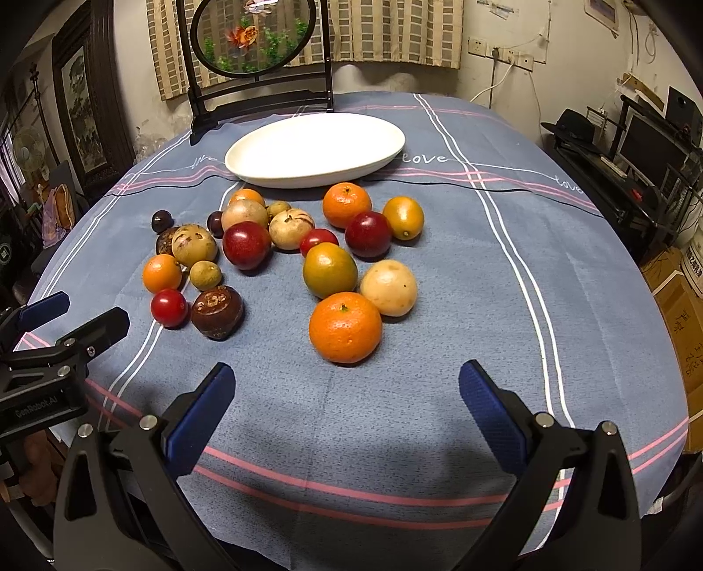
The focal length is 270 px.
> Is a blue cloth in the frame? Format: JSON
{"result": true}
